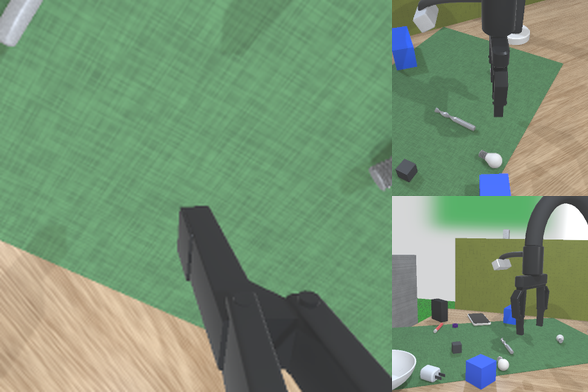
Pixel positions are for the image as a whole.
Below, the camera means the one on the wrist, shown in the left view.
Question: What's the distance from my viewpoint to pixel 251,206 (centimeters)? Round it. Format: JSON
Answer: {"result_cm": 28}

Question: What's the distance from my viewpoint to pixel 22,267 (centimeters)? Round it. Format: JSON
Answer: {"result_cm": 27}

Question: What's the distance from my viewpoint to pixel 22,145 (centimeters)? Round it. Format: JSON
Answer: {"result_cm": 23}

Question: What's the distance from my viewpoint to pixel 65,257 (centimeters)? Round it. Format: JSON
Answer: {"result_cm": 27}

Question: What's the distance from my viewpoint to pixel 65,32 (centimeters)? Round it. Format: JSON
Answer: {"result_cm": 21}

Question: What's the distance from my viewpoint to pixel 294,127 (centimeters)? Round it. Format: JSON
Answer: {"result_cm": 26}

